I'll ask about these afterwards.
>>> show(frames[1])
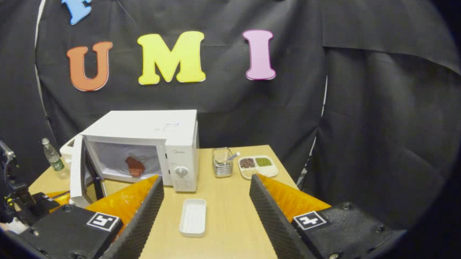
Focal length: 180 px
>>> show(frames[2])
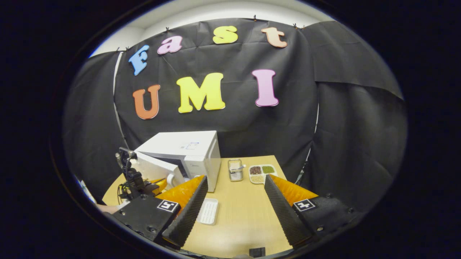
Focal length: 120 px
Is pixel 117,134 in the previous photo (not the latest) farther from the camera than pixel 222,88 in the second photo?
no
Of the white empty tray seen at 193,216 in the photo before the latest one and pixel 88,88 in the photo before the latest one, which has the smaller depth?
the white empty tray seen at 193,216 in the photo before the latest one
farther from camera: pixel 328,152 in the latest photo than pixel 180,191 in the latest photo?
yes
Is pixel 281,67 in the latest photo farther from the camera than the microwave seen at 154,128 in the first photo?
yes
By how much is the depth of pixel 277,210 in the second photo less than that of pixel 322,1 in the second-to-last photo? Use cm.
60.2 cm
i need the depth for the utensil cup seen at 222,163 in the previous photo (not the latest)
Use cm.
70.3 cm
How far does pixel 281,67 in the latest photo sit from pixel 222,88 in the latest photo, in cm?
48.0 cm
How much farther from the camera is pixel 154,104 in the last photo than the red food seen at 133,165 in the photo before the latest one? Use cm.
15.4 cm
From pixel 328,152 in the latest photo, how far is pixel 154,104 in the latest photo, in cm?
147.0 cm
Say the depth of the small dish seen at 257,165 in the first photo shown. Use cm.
78.9 cm
